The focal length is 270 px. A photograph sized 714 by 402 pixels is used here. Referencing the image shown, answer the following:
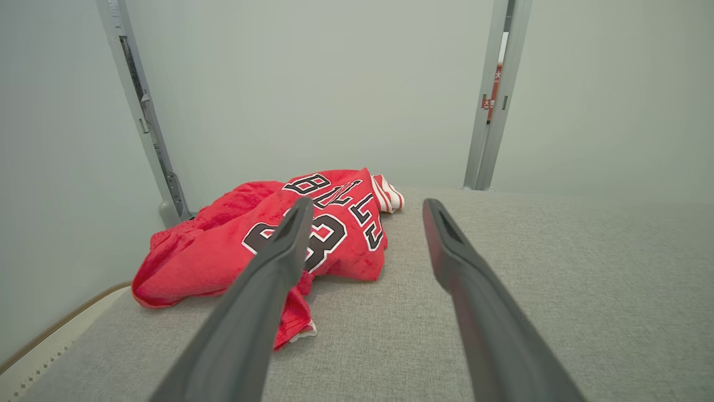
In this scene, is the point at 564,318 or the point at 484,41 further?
the point at 484,41

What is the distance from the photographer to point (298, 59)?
2.317 ft

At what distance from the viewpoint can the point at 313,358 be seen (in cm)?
22.5

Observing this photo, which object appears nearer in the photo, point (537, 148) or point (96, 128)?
point (96, 128)

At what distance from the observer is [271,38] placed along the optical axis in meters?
0.692

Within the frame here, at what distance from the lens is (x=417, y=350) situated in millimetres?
227

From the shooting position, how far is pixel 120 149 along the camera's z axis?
581 millimetres

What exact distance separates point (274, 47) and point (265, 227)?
596 mm

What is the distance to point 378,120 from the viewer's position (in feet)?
2.450

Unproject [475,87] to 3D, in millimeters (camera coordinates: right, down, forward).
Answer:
(300, -262, 677)

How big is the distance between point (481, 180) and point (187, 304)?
75.4 centimetres

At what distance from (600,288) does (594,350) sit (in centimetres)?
8.4

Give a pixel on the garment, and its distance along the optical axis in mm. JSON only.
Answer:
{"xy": [334, 246], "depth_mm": 272}

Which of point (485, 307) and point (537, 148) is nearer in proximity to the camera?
point (485, 307)

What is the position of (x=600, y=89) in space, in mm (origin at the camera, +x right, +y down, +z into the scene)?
(593, -249, 633)

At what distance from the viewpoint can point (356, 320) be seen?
253mm

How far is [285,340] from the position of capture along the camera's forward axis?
0.720 ft

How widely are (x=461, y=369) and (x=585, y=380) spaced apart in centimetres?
9.6
